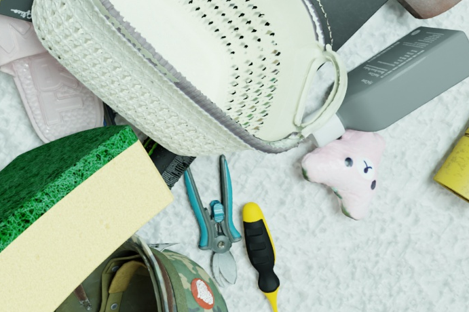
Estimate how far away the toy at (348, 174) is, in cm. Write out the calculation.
Edges: (352, 129), (352, 218)
Real span ~ 9.6 cm
Span in the image = 218 - 129 = 89 px
Focal length ~ 620 px
Depth = focal length * real span / span in the image = 620 * 9.6 / 89 = 66.9 cm
